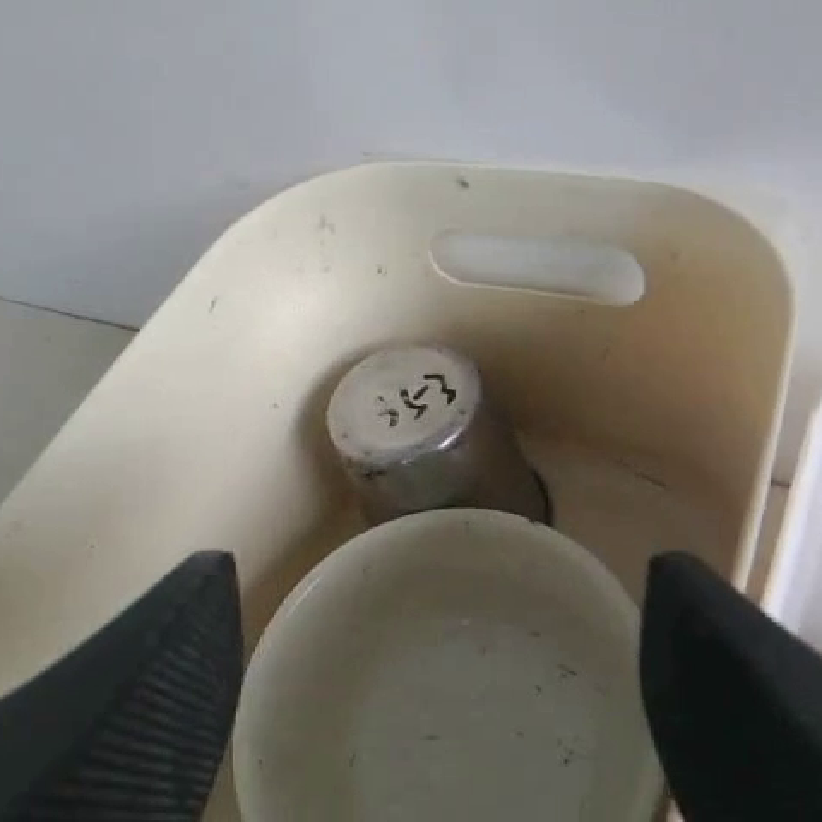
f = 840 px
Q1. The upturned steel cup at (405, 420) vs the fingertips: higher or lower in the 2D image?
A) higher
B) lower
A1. A

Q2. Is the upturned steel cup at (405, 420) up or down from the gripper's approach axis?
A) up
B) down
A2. B

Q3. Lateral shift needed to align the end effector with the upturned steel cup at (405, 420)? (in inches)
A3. left 0.4 inches

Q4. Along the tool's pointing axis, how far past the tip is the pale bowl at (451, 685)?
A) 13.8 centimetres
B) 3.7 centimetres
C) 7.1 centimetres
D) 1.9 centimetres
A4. A

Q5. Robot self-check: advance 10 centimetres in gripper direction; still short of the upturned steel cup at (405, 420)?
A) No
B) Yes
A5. B

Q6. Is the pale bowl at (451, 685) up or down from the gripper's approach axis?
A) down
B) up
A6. A

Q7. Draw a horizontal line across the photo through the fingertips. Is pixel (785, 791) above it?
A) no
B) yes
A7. A

